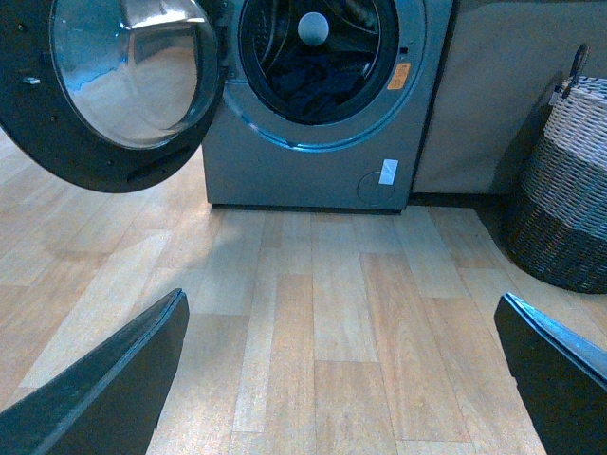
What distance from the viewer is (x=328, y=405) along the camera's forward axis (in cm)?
65.8

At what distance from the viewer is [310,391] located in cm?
67.9

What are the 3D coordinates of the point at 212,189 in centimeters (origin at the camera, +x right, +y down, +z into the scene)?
(-27.0, -13.1, 113.2)

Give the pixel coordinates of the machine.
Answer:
[303,171]

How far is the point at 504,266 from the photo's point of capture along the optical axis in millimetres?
1032

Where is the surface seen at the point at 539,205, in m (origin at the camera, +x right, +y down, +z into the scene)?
(0.603, -0.071, 0.960)

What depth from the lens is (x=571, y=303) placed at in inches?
36.49

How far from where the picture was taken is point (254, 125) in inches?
39.39

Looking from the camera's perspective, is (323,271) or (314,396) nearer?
(314,396)

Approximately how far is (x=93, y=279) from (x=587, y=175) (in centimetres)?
116.2

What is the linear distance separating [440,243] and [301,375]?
24.39 inches

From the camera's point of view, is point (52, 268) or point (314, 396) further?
point (52, 268)

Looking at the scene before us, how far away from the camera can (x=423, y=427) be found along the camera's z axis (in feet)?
2.071

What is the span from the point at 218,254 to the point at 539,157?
866mm

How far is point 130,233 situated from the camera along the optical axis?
3.469 ft

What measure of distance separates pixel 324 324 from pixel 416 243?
1.420ft

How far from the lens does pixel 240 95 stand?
3.117 feet

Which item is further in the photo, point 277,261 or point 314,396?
point 277,261
